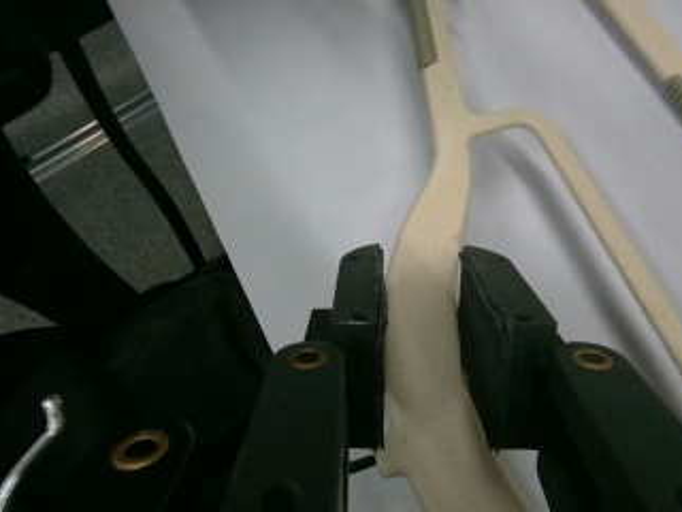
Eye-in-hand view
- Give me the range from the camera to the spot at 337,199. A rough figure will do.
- 16 cm
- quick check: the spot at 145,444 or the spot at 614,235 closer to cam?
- The spot at 145,444
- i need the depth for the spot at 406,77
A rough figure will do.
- 17 cm
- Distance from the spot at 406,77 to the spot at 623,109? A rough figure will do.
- 7 cm
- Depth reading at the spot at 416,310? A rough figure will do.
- 9 cm
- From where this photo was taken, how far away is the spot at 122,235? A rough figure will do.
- 107 cm
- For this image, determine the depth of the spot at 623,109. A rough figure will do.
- 14 cm
